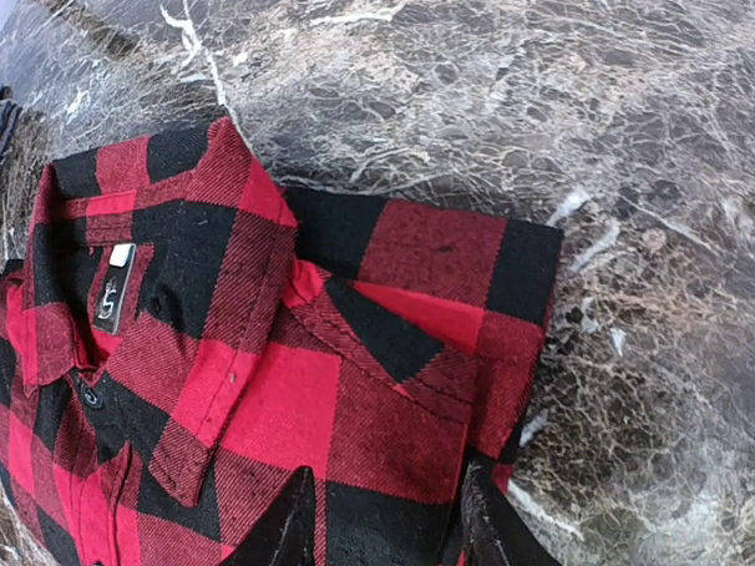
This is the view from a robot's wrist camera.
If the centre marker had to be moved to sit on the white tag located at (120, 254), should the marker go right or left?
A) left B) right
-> A
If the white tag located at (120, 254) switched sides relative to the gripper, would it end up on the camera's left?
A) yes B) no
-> B
